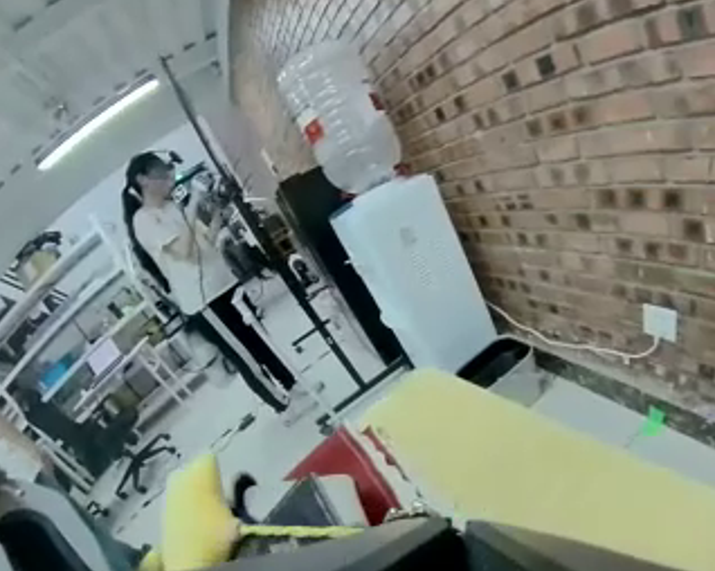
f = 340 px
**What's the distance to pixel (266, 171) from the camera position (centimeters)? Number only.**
393.7

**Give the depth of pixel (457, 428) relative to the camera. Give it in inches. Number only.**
9.3

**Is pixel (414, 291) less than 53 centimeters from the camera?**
No

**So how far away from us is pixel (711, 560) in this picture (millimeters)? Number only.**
64

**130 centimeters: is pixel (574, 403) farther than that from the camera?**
No

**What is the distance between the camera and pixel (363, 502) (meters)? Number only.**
0.211

